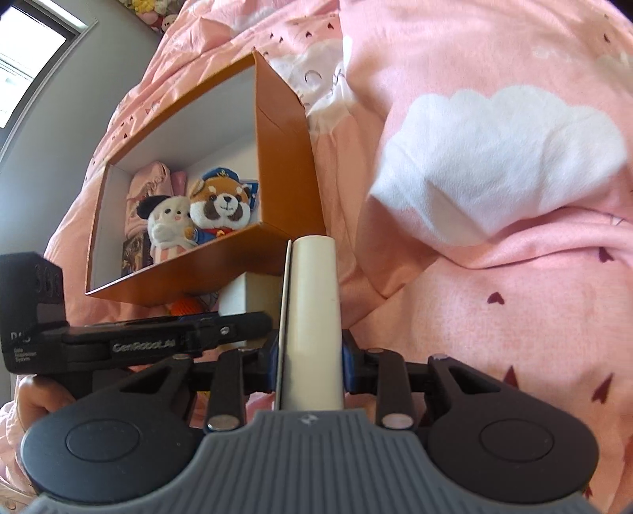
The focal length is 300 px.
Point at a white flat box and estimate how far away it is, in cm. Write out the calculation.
Location: (315, 308)
Edge pixels: (285, 323), (340, 322)
Size in pixels = sqrt((340 - 285)^2 + (323 - 322)^2) = 55 px
Physical size ≈ 2.3 cm
Depth = focal length * physical size / size in pixels = 300 * 2.3 / 55 = 12.5 cm
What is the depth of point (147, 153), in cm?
37.2
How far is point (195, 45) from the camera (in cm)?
52.8
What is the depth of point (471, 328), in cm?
12.2
